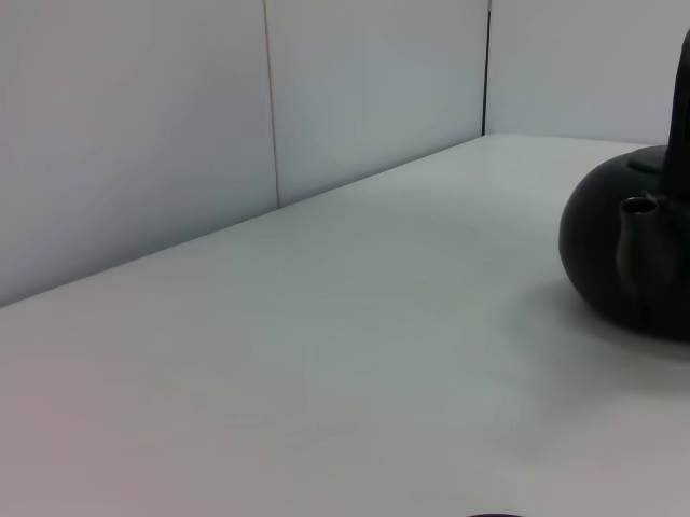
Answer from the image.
**Report the depth value at the surface at column 429, row 73. I need it in cm.**
Somewhere near 79.0 centimetres.

**I'd like the distance from the camera to the surface at column 263, row 241. I need it in cm.**
53.2 centimetres from the camera.

**Is the surface at column 574, row 91 less than 170 centimetres from the camera? Answer yes or no.**
yes

**Give the depth of the surface at column 171, row 213 relative to the camera. I need it in cm.**
About 53.5 centimetres from the camera.

**What's the camera depth reading for the surface at column 49, row 270? I need it in cm.**
46.4 centimetres from the camera.

